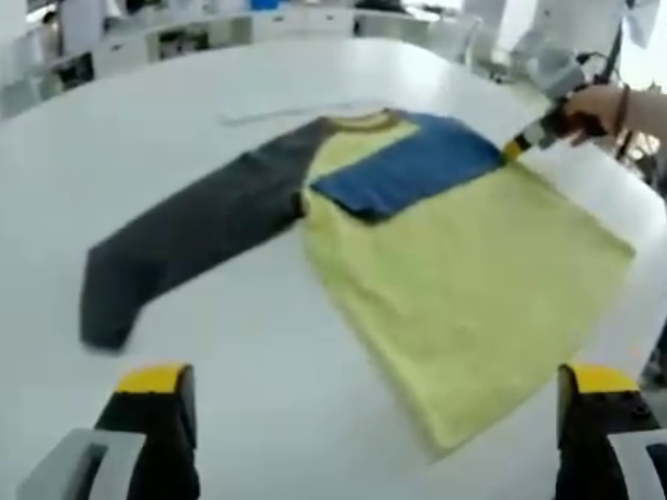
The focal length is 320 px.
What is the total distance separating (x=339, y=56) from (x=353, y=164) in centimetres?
58.0

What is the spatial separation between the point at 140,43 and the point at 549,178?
232.4 centimetres

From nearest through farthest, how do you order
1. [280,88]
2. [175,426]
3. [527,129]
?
[175,426], [527,129], [280,88]

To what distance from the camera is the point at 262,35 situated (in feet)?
6.123

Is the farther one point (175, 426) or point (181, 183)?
point (181, 183)

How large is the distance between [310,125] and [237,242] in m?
0.246

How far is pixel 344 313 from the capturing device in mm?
240

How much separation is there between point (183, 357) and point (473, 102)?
2.265 feet

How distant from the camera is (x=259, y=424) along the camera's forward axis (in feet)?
0.586

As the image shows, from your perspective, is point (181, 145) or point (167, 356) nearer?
point (167, 356)

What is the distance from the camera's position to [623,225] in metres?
0.339

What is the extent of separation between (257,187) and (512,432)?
0.326m

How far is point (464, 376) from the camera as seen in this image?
0.203 metres

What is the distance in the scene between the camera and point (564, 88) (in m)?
0.276

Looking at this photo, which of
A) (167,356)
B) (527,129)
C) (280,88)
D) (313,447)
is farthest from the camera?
(280,88)

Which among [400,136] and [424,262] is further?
[400,136]

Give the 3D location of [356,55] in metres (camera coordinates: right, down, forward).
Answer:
(0.051, -0.549, 0.795)

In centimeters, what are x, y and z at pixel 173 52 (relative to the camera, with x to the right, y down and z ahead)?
(-219.8, -251.3, 327.9)

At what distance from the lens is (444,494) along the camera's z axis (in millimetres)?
146

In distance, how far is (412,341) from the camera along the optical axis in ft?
0.735

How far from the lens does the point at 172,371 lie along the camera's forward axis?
0.317ft

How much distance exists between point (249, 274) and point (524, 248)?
27.1 centimetres

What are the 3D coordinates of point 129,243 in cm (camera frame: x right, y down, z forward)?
(-20.3, -0.3, 27.3)
